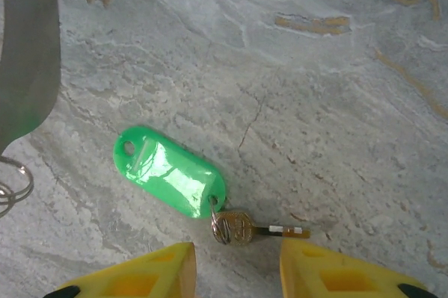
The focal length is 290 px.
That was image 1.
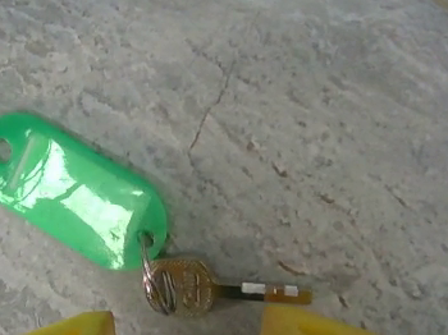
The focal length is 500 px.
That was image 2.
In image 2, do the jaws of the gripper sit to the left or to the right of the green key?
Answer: Right.
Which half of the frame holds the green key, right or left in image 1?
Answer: Left.
